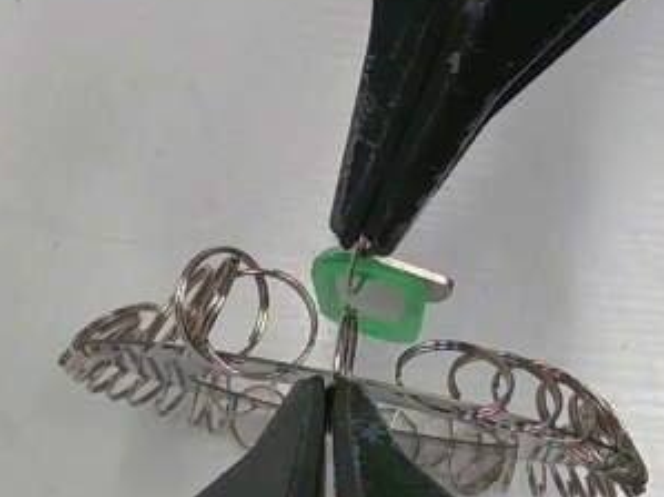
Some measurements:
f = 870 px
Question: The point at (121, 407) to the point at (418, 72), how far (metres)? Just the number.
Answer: 0.212

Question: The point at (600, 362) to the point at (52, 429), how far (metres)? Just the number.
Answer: 0.188

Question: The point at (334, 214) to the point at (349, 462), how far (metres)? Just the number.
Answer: 0.048

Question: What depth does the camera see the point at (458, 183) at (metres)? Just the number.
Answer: 0.312

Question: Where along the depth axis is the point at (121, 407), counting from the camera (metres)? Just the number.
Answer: 0.296

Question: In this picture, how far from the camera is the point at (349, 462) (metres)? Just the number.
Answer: 0.105

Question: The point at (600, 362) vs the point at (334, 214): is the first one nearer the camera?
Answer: No.

